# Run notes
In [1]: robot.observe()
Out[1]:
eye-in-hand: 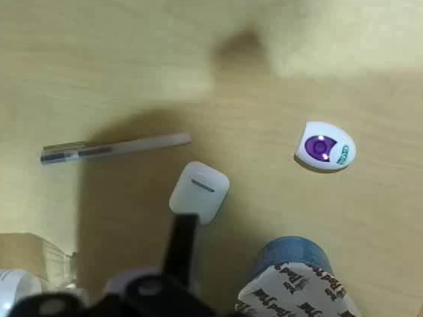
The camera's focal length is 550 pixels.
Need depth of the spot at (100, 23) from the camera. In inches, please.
19.0 in
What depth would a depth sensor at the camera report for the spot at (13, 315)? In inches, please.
4.2 in
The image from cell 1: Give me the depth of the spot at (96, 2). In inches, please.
18.9 in
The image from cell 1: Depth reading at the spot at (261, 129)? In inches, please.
19.1 in
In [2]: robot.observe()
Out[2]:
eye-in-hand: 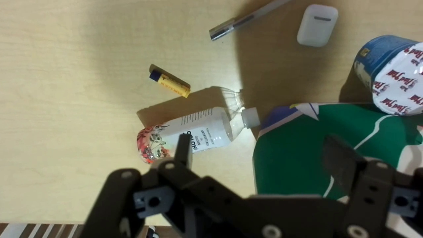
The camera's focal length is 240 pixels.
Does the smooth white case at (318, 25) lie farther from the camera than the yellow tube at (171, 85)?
no
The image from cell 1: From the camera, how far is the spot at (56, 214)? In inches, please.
21.2 in
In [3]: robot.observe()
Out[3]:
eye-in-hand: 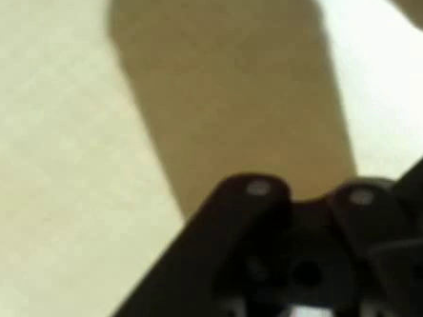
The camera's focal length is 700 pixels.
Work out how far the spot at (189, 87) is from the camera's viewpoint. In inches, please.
10.7 in
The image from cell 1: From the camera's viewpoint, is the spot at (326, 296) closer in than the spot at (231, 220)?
yes
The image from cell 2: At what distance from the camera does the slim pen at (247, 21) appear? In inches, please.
13.4 in
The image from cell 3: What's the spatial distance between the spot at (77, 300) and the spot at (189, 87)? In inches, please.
4.4 in
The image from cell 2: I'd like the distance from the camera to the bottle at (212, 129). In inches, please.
14.7 in
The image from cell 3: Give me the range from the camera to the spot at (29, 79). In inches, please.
10.5 in
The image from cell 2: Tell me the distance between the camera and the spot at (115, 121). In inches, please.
17.7 in
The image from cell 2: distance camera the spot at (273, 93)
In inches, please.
15.9 in
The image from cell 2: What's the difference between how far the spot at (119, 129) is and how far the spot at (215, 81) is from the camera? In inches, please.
2.5 in
